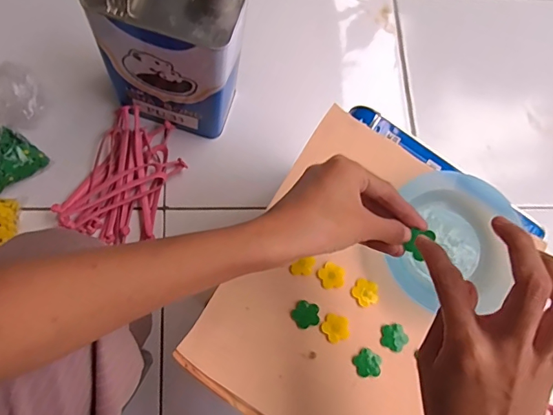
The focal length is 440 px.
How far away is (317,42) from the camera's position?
708mm

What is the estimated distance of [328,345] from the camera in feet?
1.267

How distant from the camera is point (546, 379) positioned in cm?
26.3

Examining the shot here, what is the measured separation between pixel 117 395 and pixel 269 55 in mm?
530

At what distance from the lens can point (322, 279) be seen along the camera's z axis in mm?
401

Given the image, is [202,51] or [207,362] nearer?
[207,362]

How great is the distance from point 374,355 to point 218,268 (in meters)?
0.197

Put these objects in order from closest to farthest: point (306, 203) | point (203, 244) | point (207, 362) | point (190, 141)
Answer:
point (203, 244)
point (306, 203)
point (207, 362)
point (190, 141)

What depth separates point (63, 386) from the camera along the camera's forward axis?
282mm

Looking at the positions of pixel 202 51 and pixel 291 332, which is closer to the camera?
pixel 291 332

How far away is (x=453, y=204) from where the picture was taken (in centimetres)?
41.8

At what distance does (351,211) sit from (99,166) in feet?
1.499

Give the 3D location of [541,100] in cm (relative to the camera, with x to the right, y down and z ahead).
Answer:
(44.7, -18.3, 79.5)

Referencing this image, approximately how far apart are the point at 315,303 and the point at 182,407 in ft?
0.990

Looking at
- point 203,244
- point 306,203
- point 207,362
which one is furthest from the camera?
point 207,362

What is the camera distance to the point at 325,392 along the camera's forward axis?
1.229ft

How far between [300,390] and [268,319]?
2.45 inches

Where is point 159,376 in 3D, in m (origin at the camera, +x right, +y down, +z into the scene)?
(-0.157, 0.225, 0.577)

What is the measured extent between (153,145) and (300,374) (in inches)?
16.29

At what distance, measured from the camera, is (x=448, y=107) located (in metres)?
0.762

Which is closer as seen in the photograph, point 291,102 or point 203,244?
point 203,244

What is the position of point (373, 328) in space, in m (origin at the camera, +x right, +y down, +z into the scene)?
(0.083, 0.105, 0.398)

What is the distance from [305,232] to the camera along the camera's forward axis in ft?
0.890
